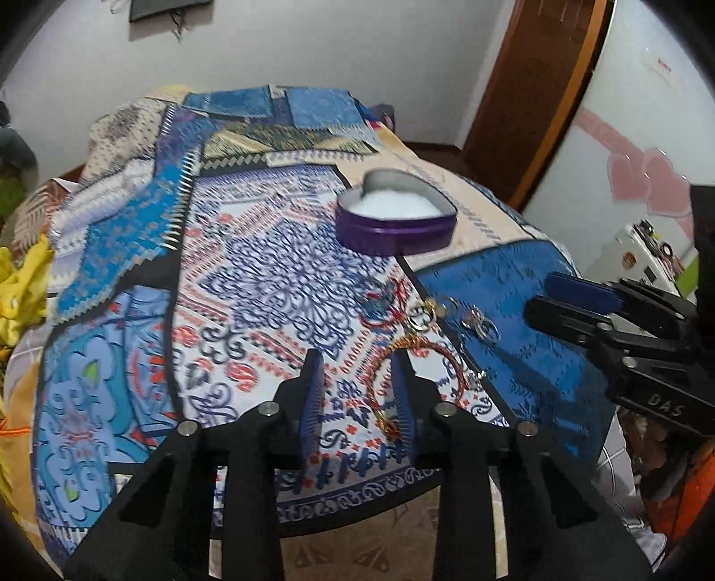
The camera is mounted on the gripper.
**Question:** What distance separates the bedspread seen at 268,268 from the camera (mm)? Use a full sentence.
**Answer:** The bedspread seen at 268,268 sits 197 millimeters from the camera.

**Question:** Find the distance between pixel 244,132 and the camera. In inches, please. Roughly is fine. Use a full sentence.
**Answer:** From where the picture was taken, pixel 244,132 is about 12 inches away.

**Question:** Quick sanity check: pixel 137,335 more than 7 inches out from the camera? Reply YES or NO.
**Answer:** NO.

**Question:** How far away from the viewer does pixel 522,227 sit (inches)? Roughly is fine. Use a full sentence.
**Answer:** Pixel 522,227 is at a depth of 11 inches.

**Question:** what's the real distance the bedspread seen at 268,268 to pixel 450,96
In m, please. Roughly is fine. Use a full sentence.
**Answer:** The Euclidean distance from the bedspread seen at 268,268 to pixel 450,96 measures 2.12 meters.

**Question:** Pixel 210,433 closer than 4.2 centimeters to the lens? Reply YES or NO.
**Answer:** NO.

